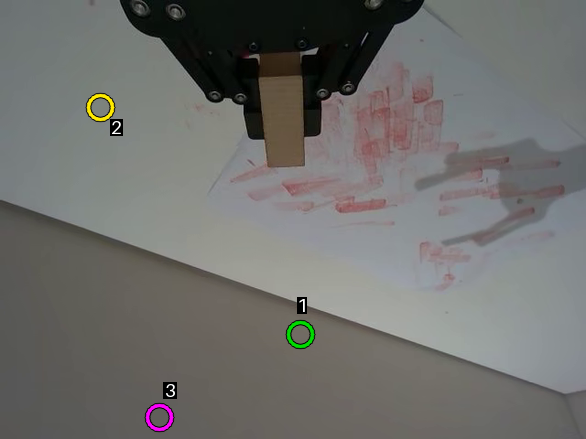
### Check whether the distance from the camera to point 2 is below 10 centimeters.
No.

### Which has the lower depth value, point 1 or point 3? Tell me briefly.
Going with point 3.

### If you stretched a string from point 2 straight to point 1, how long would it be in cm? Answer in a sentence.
I'd say 30.5 centimeters.

